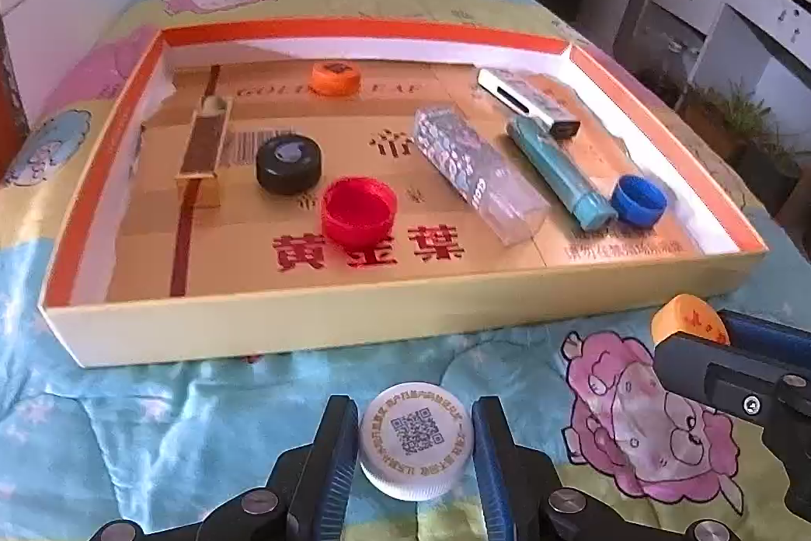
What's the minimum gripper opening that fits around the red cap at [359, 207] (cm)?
3.0 centimeters or so.
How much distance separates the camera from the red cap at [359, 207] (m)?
The red cap at [359, 207] sits about 0.198 meters away.
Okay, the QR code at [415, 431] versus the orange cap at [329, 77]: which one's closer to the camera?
The QR code, I think.
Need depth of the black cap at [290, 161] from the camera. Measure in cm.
The black cap at [290, 161] sits about 19.7 centimeters away.
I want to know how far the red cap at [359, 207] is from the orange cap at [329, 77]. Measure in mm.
Estimated: 110 millimeters.
